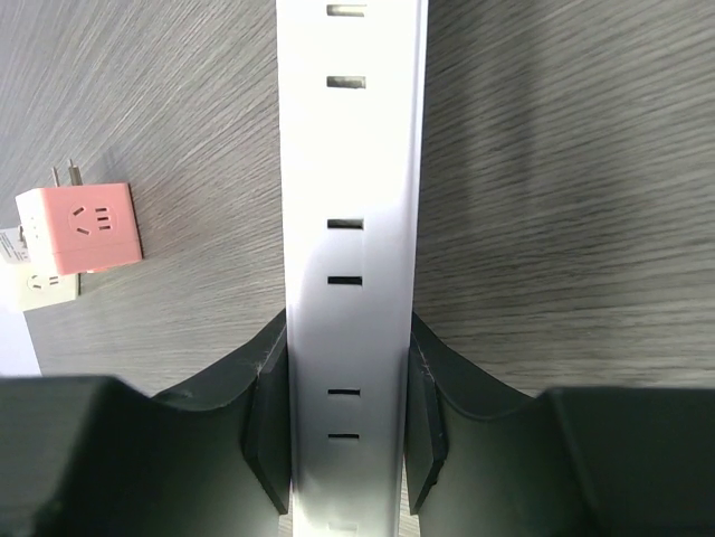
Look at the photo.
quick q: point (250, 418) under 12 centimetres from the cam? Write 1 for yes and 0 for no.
1
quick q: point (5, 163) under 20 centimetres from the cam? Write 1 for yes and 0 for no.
0
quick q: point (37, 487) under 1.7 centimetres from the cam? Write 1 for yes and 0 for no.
0
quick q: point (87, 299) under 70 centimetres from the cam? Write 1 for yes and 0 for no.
1
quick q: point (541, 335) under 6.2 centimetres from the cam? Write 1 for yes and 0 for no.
0
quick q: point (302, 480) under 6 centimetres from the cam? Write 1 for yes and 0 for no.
0
